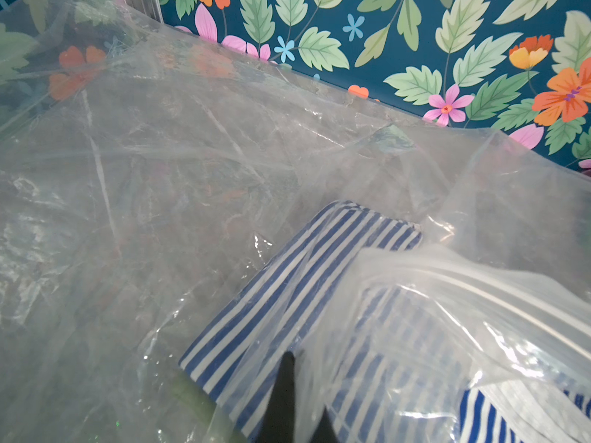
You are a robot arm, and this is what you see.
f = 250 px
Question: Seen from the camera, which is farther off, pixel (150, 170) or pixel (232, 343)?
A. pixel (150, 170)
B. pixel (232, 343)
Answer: A.

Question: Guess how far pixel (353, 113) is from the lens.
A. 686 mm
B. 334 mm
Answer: B.

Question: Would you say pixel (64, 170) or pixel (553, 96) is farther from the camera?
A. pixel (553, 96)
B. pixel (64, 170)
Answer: A.

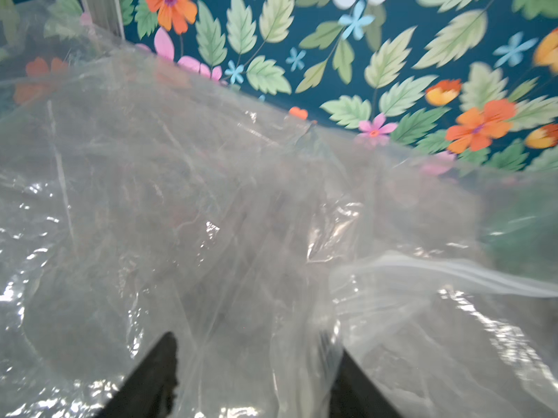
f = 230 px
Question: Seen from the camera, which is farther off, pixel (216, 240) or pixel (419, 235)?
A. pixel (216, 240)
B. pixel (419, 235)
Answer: B.

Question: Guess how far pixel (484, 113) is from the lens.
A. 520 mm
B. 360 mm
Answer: B.

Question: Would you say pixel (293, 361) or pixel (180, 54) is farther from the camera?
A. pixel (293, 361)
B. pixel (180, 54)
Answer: B.

